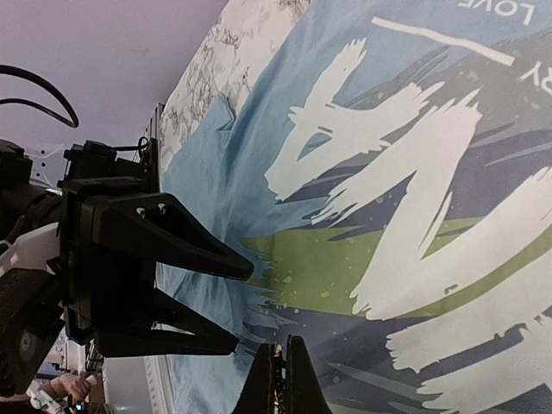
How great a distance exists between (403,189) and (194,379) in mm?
227

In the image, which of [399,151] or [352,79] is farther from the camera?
[352,79]

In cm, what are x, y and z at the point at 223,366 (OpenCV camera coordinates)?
(-3.5, 12.1, 19.9)

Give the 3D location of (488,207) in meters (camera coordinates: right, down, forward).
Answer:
(0.085, 0.001, 0.095)

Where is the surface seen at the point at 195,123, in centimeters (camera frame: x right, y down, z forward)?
(-9.7, -10.6, 37.1)

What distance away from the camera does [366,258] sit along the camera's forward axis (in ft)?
0.443

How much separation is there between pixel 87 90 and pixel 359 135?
622 millimetres

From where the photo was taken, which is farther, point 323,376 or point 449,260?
point 323,376

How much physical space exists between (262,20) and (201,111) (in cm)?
13.9

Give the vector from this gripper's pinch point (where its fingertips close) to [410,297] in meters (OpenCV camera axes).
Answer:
(0.058, -0.012, 0.019)

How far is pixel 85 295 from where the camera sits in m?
0.133

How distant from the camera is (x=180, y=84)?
0.494 metres

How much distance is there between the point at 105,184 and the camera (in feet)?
0.484

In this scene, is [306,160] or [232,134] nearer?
[306,160]

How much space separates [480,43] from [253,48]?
0.242m

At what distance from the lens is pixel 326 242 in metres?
0.156

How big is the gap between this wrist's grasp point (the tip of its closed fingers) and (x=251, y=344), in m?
0.097

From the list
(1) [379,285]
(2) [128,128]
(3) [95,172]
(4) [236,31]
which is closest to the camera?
(1) [379,285]

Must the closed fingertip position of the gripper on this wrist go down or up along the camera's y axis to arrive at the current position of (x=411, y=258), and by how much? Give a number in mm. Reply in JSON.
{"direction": "up", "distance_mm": 29}

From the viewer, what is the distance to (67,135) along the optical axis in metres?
0.614

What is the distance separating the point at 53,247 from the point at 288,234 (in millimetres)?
141

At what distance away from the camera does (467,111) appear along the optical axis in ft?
0.352

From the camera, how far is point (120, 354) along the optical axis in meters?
0.138

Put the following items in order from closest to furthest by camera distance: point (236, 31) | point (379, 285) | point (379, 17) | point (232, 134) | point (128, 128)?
point (379, 285), point (379, 17), point (232, 134), point (236, 31), point (128, 128)

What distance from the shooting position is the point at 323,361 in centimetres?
13.3

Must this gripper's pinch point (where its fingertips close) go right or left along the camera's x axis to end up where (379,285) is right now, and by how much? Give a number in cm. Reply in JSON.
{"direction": "right", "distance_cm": 4.9}
